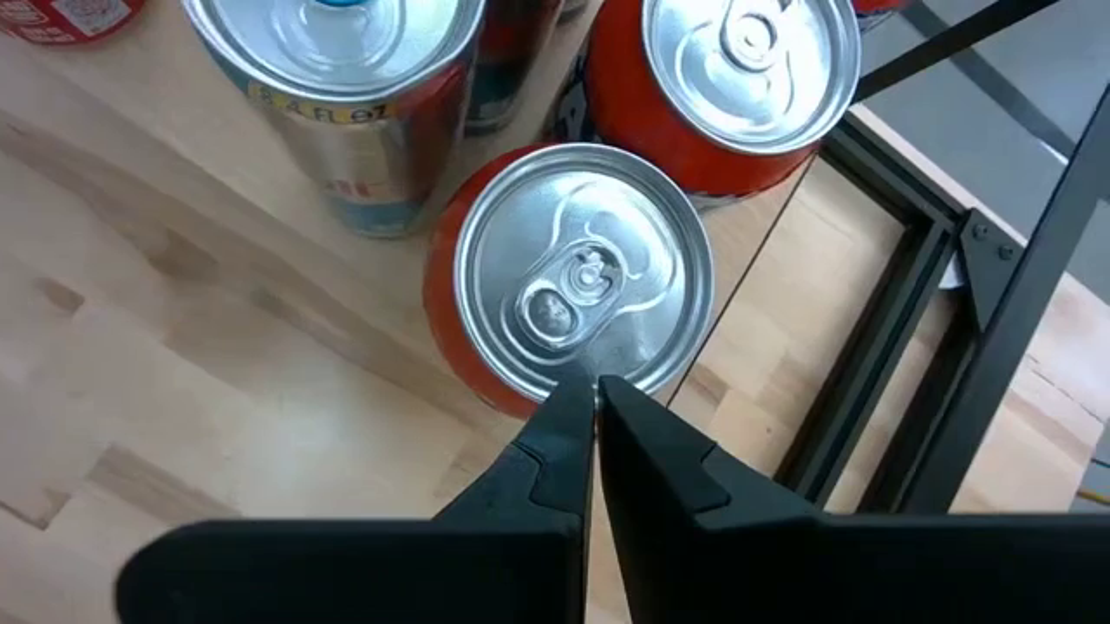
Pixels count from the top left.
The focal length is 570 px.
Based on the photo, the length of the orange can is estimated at six centimetres.
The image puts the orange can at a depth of twelve centimetres.
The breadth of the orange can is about four centimetres.
